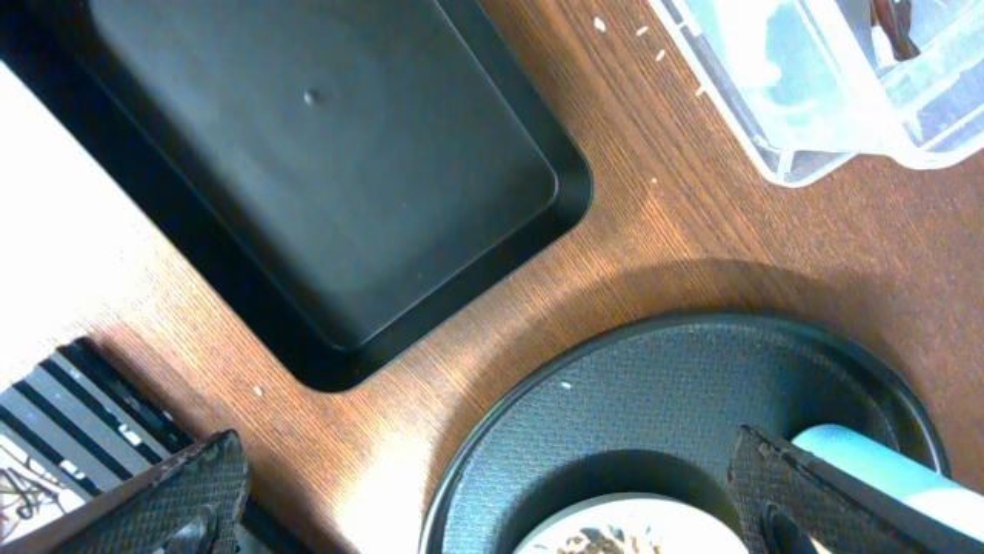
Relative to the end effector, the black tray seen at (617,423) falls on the right.
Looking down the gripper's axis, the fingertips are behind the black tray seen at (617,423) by 18.1 cm.
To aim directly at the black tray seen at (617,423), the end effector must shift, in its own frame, down.
